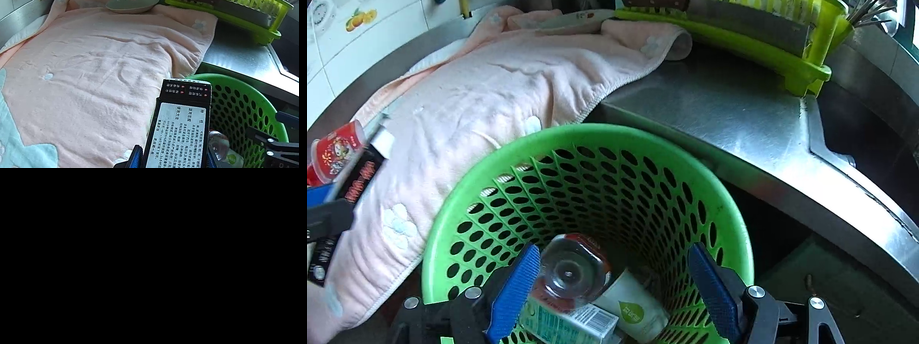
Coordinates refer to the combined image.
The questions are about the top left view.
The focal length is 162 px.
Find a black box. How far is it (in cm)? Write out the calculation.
Location: (172, 161)
Opposite edges: (143, 155), (206, 165)
Span in pixels = sqrt((206 - 143)^2 + (165 - 155)^2) = 64 px
Physical span ≈ 4.1 cm
Distance = focal length * physical span / span in pixels = 162 * 4.1 / 64 = 10.4 cm
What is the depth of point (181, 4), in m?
0.404
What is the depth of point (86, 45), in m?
0.297
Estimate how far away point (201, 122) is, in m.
0.117
